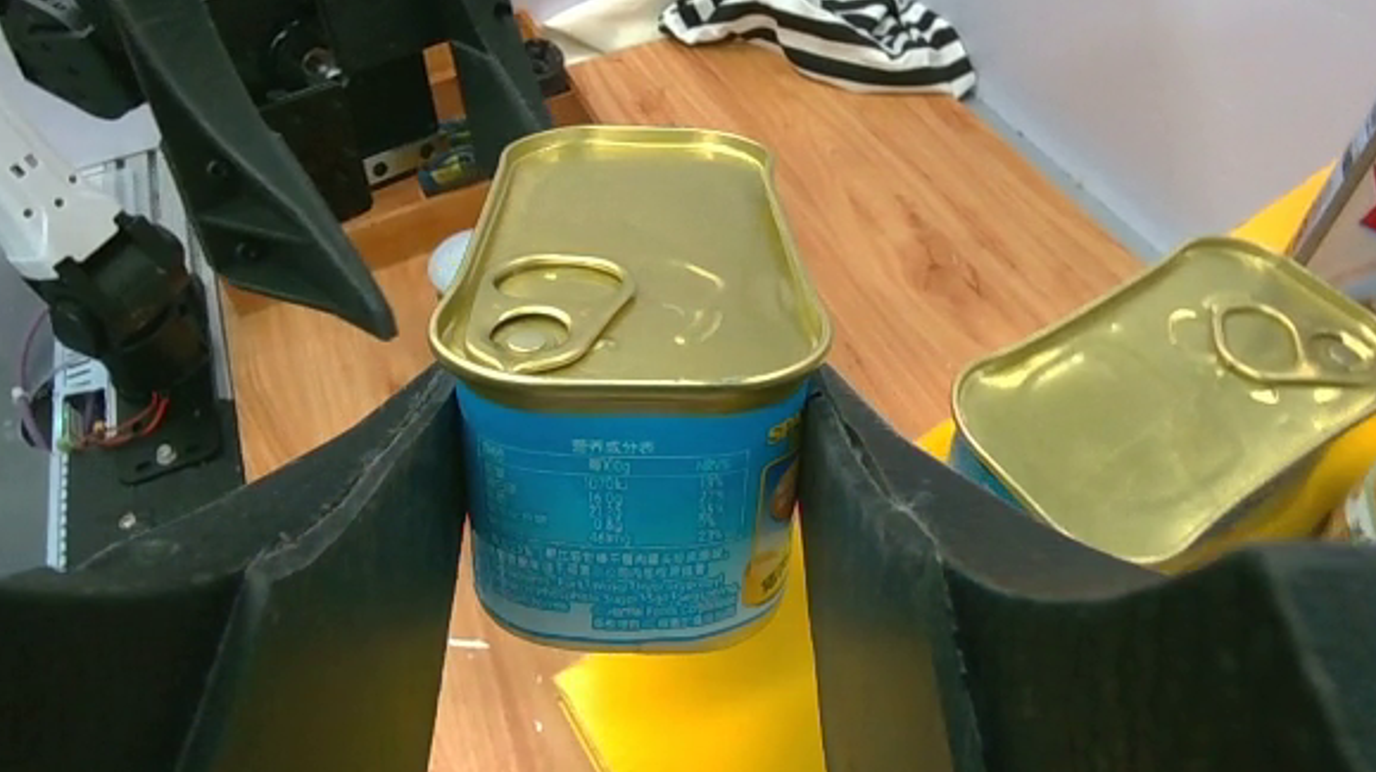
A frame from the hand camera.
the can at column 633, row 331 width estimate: 4.7 cm.
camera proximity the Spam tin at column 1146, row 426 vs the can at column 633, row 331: The can.
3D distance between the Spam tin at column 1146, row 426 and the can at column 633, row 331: 12.8 cm.
